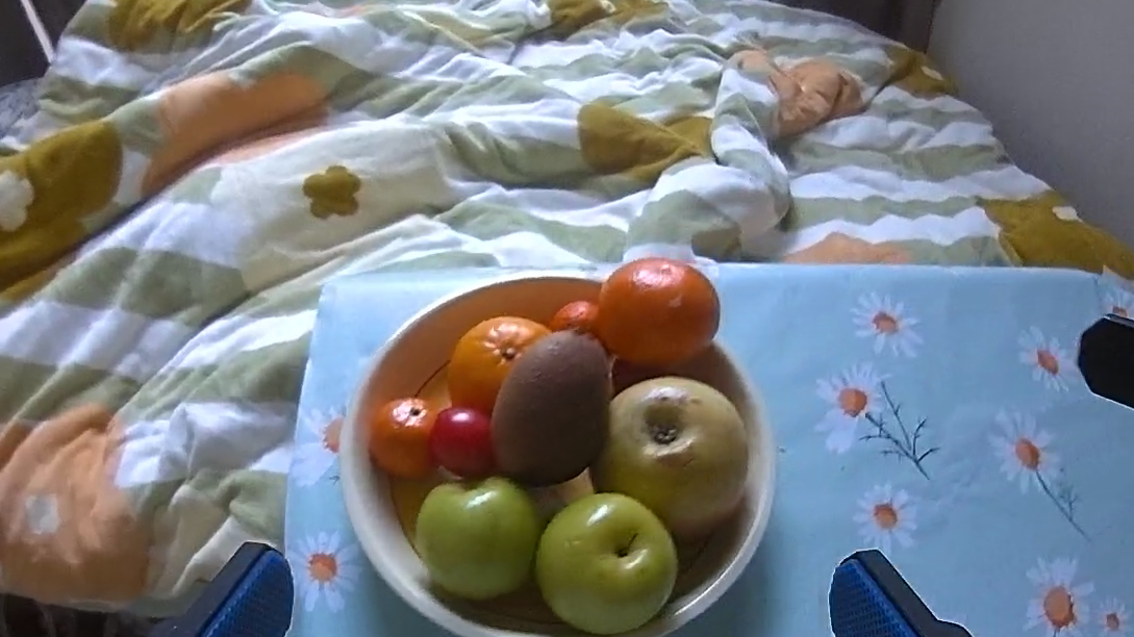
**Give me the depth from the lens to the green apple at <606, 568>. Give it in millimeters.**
Somewhere near 223 mm.

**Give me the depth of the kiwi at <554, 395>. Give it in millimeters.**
Somewhere near 257 mm.

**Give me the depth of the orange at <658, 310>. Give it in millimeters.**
Somewhere near 286 mm.

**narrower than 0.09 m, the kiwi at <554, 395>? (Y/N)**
Y.

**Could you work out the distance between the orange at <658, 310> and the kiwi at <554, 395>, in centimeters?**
Best guess: 6.5 cm.

